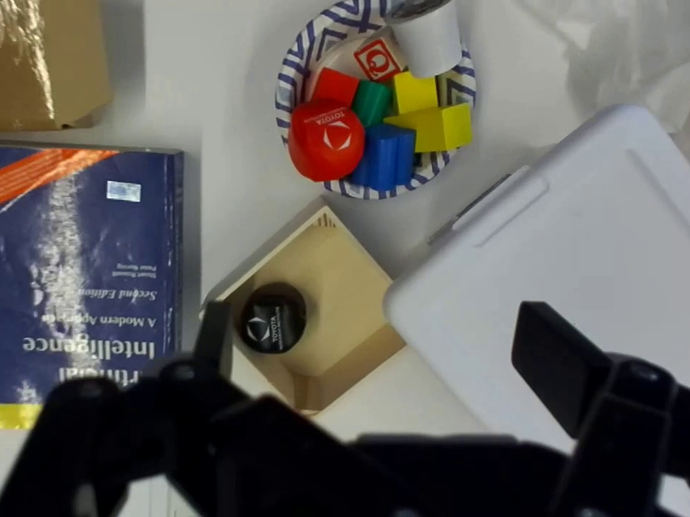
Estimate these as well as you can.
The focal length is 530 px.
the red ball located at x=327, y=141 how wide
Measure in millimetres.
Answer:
I'd estimate 54 millimetres.
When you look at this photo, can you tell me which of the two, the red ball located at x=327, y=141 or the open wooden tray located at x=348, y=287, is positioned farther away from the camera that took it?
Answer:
The open wooden tray sits farther back.
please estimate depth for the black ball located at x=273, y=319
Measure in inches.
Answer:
It's 16 inches away.
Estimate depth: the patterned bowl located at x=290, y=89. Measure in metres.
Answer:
It's about 0.40 metres away.
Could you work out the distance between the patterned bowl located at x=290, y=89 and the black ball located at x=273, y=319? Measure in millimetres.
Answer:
Roughly 178 millimetres.
